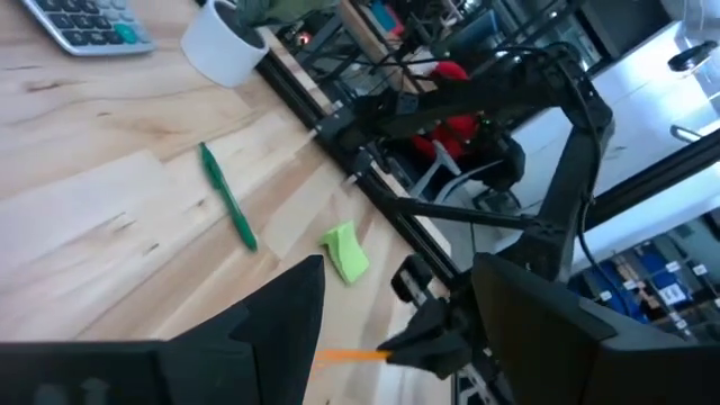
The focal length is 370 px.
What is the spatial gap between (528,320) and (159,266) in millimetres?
304

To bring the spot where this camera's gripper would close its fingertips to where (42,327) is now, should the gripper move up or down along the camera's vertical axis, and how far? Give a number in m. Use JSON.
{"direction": "down", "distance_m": 0.055}

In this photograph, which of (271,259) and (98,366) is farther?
(271,259)

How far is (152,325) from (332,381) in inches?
7.30

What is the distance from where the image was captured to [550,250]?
39.8 centimetres

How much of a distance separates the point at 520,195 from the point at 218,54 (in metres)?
5.191

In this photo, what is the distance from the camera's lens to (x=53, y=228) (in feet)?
0.838

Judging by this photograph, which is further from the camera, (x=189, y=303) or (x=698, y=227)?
(x=698, y=227)

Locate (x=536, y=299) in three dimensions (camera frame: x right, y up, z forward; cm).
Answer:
(3.5, -1.9, 7.4)

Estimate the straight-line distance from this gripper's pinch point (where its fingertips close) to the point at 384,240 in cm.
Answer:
53.9

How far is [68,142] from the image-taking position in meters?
0.299

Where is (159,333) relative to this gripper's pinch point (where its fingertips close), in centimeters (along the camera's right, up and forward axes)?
(-16.3, -7.6, 16.0)

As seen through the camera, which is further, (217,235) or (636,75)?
(636,75)

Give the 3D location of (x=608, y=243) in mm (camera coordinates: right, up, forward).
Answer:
(2937, -446, 4337)

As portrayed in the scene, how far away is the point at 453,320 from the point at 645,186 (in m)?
0.443

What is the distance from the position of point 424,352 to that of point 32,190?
343 mm

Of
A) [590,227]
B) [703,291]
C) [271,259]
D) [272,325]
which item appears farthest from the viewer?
[703,291]

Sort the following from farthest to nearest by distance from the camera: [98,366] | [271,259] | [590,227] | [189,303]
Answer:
[590,227]
[271,259]
[189,303]
[98,366]

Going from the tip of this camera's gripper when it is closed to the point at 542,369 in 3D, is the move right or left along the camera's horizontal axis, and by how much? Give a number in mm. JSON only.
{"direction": "right", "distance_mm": 25}

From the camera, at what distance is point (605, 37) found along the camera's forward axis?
400.1 cm

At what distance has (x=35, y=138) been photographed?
28.1 cm

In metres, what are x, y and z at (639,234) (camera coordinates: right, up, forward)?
(3.191, -0.325, 4.168)

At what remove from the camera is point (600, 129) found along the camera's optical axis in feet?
1.345

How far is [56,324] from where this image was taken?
226 mm

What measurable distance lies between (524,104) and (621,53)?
4.662m

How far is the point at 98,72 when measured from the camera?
366 mm

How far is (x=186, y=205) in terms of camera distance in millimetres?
355
